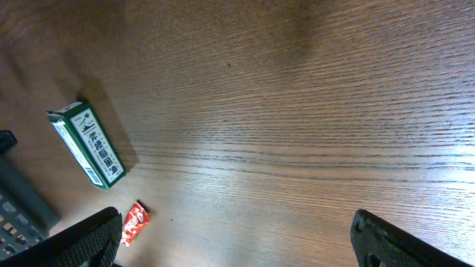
Query: Identify the direction, left or right, in which the green box seen at x=75, y=121 must move to be horizontally centred in the picture.
Result: right
Query: Considering only the vertical axis of the image, is the barcode down or up from the green box seen at x=75, y=121?
Result: down
Query: Which lateral direction increases the gripper's distance from the barcode?
Result: right
